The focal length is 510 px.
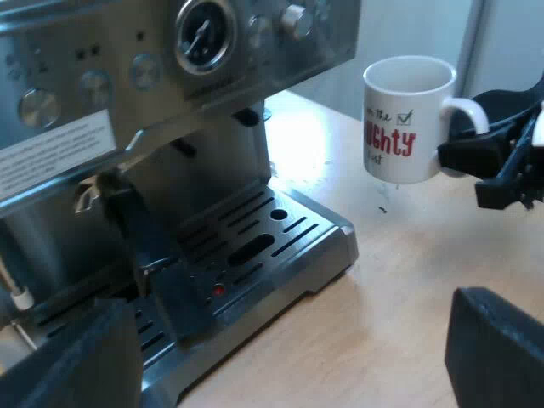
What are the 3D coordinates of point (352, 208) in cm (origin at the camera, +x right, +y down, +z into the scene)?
(9.0, -1.0, 62.9)

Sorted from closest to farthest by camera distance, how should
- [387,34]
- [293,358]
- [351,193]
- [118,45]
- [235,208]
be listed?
1. [118,45]
2. [293,358]
3. [235,208]
4. [351,193]
5. [387,34]

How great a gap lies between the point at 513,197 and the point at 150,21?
0.878ft

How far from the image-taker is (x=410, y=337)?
0.479 meters

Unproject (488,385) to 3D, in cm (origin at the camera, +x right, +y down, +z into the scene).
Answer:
(4.1, 3.3, 10.1)

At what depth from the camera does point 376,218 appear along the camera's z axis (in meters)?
0.615

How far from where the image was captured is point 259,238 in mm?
502

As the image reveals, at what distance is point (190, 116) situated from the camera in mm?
315

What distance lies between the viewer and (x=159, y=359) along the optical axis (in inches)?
15.43

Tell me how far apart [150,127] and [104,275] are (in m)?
0.205

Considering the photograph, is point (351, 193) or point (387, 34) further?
point (387, 34)

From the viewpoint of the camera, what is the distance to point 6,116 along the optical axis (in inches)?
9.24

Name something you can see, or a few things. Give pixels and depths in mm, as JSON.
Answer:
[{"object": "mug", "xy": [406, 119], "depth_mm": 444}, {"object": "espresso machine", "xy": [127, 76], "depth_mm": 271}]

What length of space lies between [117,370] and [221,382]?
1.155 ft

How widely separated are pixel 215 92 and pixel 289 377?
253 mm

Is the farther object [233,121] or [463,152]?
[233,121]

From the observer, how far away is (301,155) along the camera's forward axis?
0.722m

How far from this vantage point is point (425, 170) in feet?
1.565
